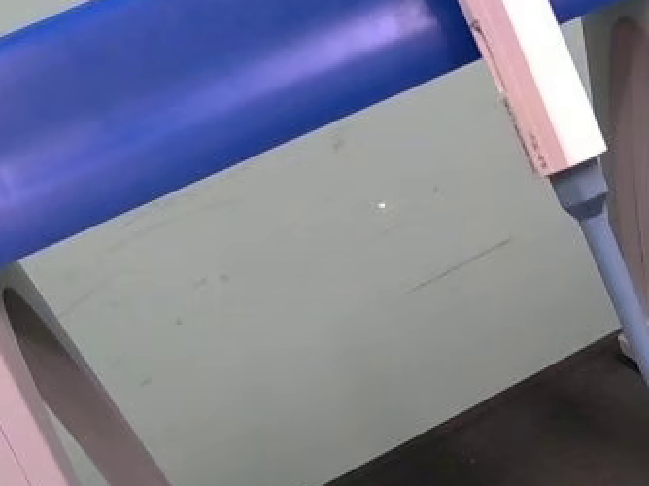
Out of the spot at 123,181 and the spot at 548,98, closest to the camera is the spot at 548,98.
Between the spot at 173,247 and the spot at 401,69, the object deeper in the scene is the spot at 173,247.
The spot at 490,37 and the spot at 445,271 differ in depth, and the closer of them is the spot at 490,37.
The vector from the spot at 401,69 to the spot at 228,111 has a length of 0.06 m.
The spot at 228,111 is at a depth of 0.27 m.
The real-world distance between the spot at 548,98 and the spot at 490,37 is approximately 0.03 m.
